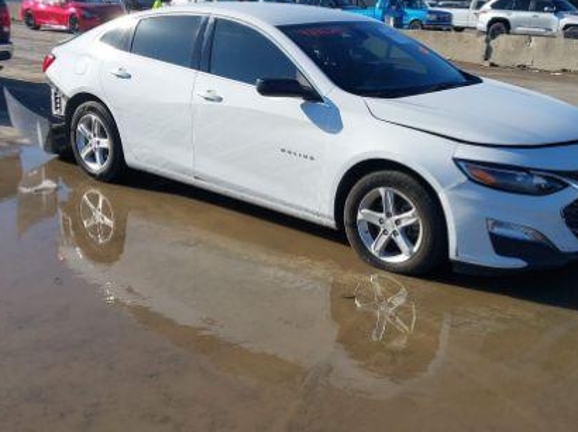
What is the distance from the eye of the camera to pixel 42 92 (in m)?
11.2

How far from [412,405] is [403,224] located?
141 centimetres

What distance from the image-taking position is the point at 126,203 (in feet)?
19.7

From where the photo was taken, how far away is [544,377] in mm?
3406

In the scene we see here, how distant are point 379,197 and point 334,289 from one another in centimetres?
63

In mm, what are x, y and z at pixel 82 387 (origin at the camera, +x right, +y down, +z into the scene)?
(-926, 773, 3330)

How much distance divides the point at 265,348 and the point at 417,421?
0.93 metres

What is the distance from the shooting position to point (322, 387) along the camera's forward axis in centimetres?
332

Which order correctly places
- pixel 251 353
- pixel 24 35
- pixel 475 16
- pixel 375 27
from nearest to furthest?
pixel 251 353 → pixel 375 27 → pixel 24 35 → pixel 475 16

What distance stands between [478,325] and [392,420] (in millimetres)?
1073

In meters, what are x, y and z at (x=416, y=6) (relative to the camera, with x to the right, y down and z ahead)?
(5.63, -9.28, 30.78)

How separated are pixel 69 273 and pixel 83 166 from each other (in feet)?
7.21

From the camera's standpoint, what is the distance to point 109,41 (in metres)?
6.25

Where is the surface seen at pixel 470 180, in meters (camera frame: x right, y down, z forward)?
(1.03, -0.20, 3.99)

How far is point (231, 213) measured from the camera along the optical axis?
577 cm

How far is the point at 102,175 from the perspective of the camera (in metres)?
6.41

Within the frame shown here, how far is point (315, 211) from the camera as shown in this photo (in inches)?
189

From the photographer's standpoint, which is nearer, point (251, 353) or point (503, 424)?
point (503, 424)

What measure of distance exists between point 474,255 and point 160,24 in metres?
3.34

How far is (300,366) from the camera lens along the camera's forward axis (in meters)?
3.51

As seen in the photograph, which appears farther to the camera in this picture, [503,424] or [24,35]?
[24,35]

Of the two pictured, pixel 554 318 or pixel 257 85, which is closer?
pixel 554 318

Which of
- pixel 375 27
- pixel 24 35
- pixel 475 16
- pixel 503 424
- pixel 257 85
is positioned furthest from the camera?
pixel 475 16
